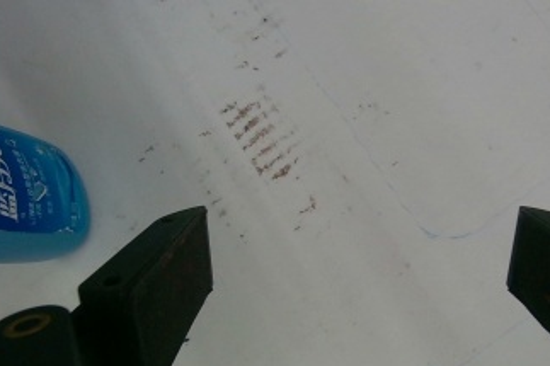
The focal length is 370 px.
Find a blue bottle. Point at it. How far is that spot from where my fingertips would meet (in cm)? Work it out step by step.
Where the fingertips would meet: pixel (354, 225), depth ≈ 11.2 cm
Blue bottle: pixel (26, 198), depth ≈ 21.6 cm
Forward = object depth - fingertip depth = 21.6 - 11.2 = 10.4 cm
Right of the fingertips ≈ -18.4 cm
Down from the fingertips ≈ -1.0 cm
Total distance = √(forward² + right² + down²) = √(10.4² + (-18.4)² + (-1.0)²) = 21.2 cm
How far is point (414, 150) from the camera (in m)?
0.284
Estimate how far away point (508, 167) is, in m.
0.282
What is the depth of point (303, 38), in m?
0.294
